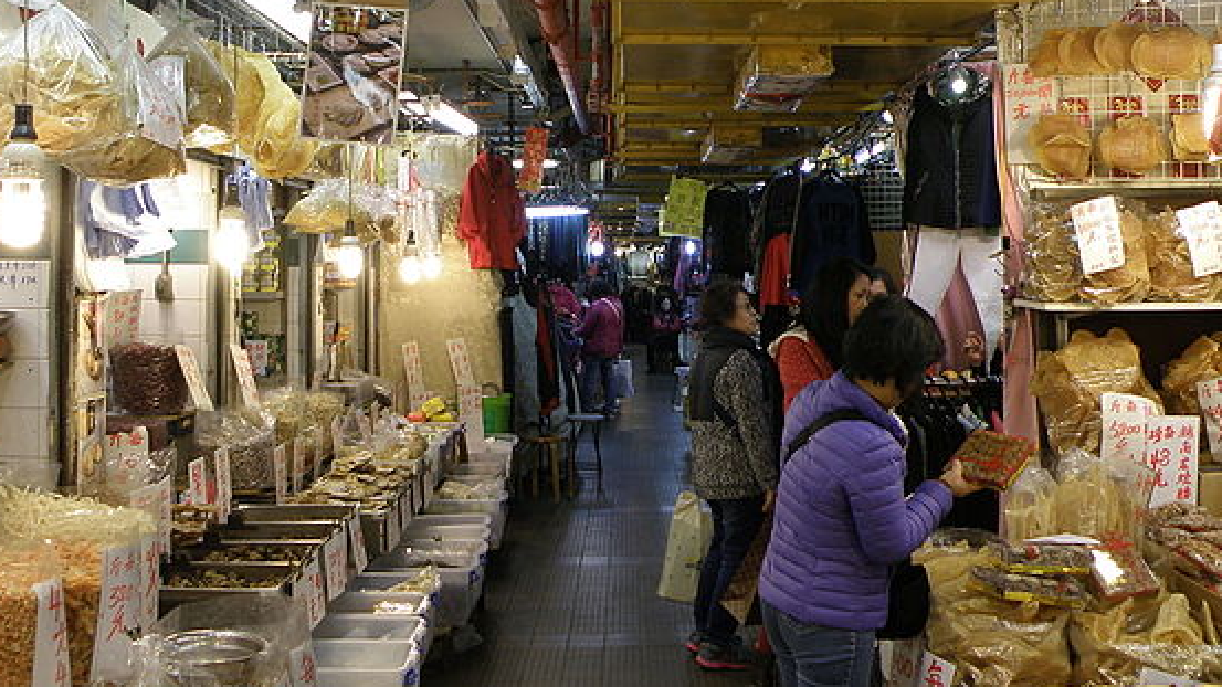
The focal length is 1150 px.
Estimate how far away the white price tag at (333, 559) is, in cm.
530.1
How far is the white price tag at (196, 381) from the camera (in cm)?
656.6
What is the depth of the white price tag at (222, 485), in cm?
583.6
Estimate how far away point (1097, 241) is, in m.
4.922
